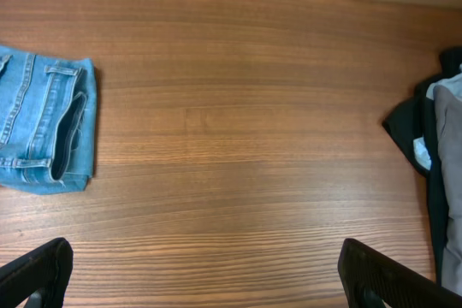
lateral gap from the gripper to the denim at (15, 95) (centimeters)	28.7 to the left
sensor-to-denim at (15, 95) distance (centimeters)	41.1
